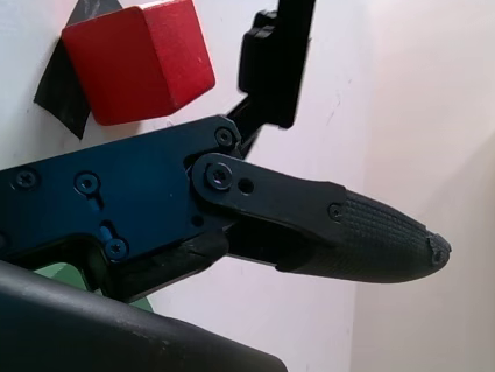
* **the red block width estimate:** 60 mm
